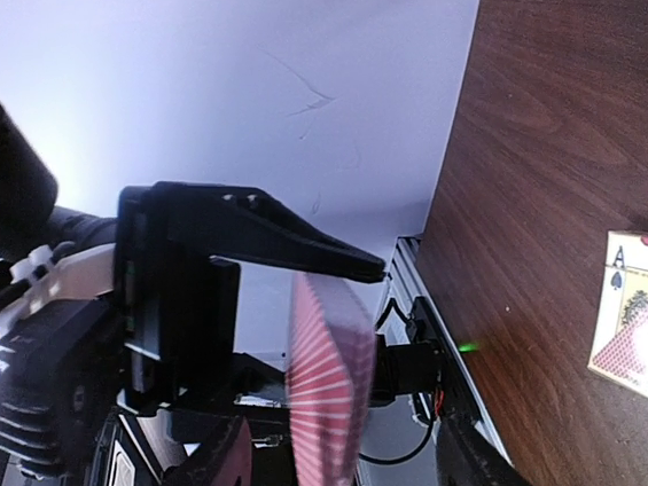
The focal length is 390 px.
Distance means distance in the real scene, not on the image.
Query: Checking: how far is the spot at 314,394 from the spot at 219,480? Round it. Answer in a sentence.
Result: My estimate is 4 centimeters.
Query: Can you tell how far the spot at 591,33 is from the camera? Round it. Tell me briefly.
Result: About 21 centimeters.
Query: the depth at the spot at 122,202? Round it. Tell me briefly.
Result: 14 centimeters.
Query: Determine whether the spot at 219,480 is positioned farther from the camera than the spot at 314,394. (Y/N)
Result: N.
